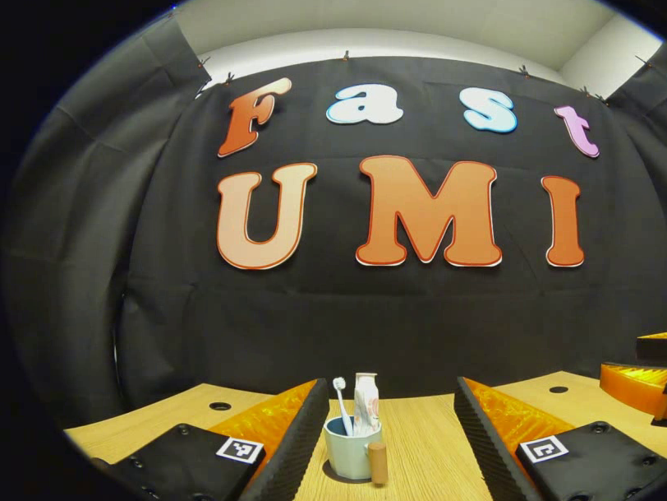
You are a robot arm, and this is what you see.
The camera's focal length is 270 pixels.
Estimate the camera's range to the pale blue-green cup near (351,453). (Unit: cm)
Roughly 26.2 centimeters.
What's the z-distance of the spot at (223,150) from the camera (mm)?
Roughly 838 millimeters.
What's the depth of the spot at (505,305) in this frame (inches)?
Roughly 23.8 inches.
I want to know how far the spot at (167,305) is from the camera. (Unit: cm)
Roughly 68.9 centimeters.
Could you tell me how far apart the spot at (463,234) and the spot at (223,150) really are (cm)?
Roughly 86.1 centimeters.
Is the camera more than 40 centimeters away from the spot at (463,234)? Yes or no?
Yes.
